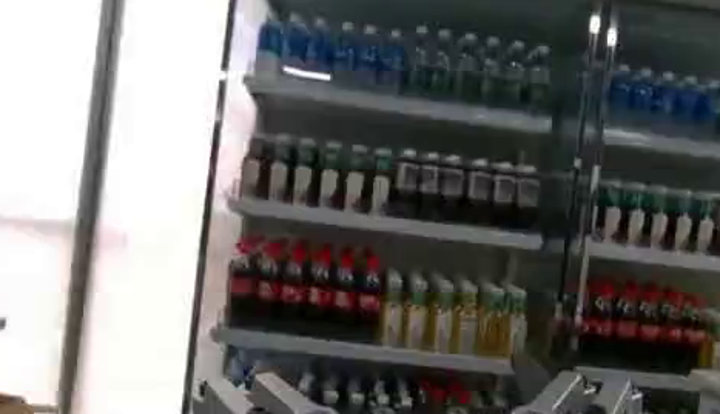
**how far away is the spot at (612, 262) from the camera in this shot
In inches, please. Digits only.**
68

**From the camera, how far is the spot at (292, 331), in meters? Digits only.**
1.38

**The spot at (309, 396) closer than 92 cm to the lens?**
no

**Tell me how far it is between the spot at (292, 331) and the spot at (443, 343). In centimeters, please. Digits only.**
42

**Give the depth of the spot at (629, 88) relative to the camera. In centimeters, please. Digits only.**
154

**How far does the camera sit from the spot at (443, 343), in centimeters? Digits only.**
140

